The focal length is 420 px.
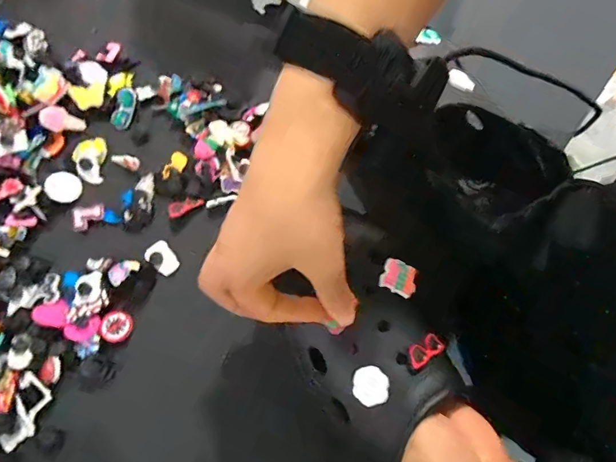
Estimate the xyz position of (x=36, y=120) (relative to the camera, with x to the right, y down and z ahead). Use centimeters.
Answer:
(-24.1, -9.9, 40.1)

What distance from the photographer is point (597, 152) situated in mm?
1204

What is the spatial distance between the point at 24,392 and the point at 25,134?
0.731 ft

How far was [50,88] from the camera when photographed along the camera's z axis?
0.406 m

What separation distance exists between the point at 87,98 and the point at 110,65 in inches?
1.72

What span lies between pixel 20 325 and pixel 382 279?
30.6 centimetres

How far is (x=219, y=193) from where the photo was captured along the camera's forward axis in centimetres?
39.1

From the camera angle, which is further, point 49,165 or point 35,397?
point 49,165

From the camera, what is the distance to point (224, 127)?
39.8 cm

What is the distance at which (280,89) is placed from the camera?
17.5 centimetres

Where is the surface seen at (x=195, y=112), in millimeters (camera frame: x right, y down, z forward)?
(-103, -110, 400)

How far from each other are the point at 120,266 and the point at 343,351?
0.713ft

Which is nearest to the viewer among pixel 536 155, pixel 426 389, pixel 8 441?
pixel 426 389

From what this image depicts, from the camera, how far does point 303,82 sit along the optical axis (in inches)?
6.87

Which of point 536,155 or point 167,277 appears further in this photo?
point 167,277

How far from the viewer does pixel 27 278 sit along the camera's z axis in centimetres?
38.6

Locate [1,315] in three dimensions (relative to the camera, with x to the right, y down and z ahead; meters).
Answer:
(-0.255, 0.071, 0.378)

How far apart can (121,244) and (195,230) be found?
0.214ft

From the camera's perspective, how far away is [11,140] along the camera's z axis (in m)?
0.402

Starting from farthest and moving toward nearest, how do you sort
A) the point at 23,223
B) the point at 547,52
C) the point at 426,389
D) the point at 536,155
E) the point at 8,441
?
the point at 547,52
the point at 23,223
the point at 8,441
the point at 536,155
the point at 426,389

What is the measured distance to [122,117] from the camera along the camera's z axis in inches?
16.18

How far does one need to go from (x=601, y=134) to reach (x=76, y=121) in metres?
1.364

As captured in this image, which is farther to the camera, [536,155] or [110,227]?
[110,227]
